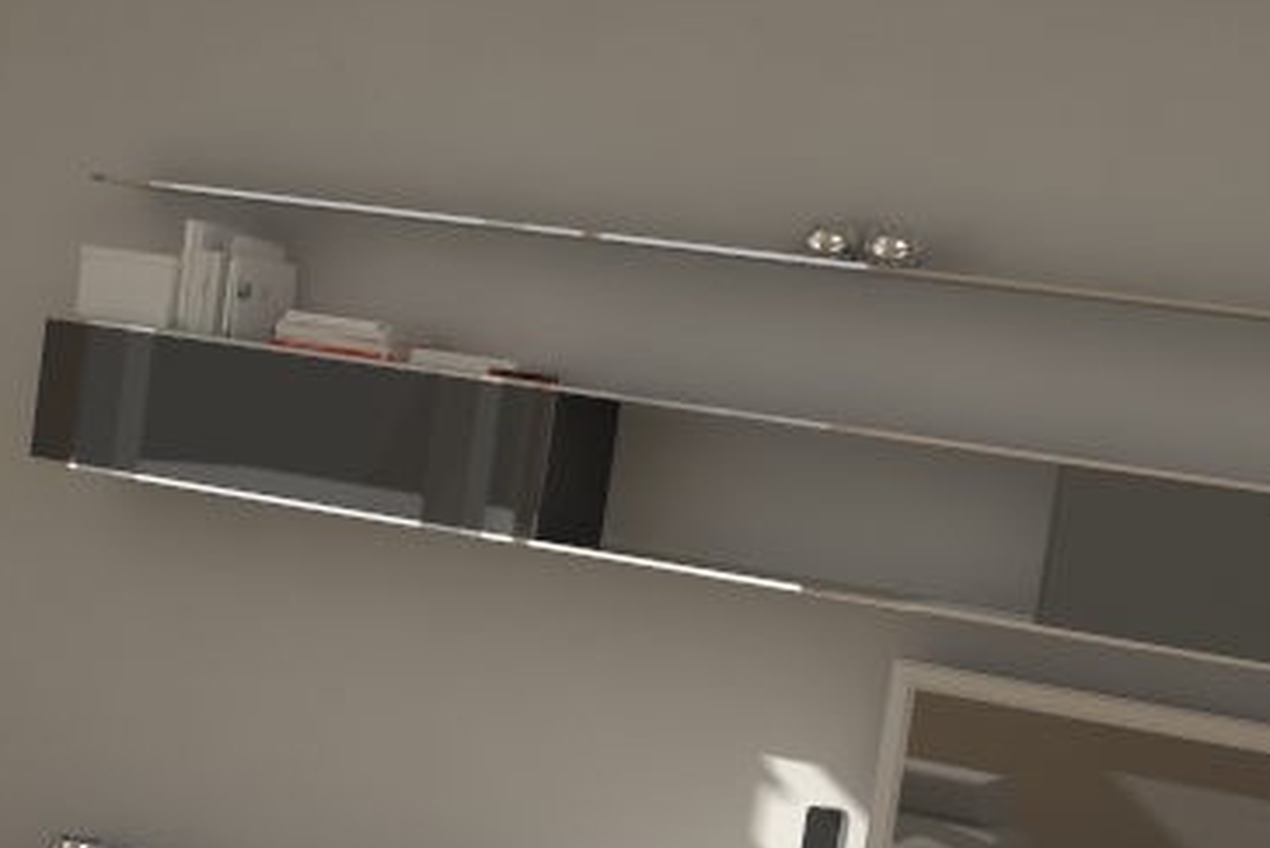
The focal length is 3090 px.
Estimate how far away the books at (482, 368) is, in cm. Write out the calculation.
Endpoints: (407, 358), (558, 378)
True size ≈ 30.3 cm
Size in pixels = sqrt((558 - 407)^2 + (378 - 358)^2) = 152 px
Distance from the camera = focal length * true size / size in pixels = 3090 * 30.3 / 152 = 616.0 cm
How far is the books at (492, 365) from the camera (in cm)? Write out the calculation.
Endpoints: (409, 355), (558, 380)
True size ≈ 29.9 cm
Size in pixels = sqrt((558 - 409)^2 + (380 - 355)^2) = 151 px
Distance from the camera = focal length * true size / size in pixels = 3090 * 29.9 / 151 = 611.9 cm
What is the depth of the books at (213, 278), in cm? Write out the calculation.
Endpoints: (222, 225), (207, 336)
True size ≈ 23.3 cm
Size in pixels = sqrt((222 - 207)^2 + (336 - 225)^2) = 112 px
Distance from the camera = focal length * true size / size in pixels = 3090 * 23.3 / 112 = 642.8 cm
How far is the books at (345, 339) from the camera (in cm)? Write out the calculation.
Endpoints: (275, 325), (421, 344)
True size ≈ 29.8 cm
Size in pixels = sqrt((421 - 275)^2 + (344 - 325)^2) = 147 px
Distance from the camera = focal length * true size / size in pixels = 3090 * 29.8 / 147 = 626.4 cm
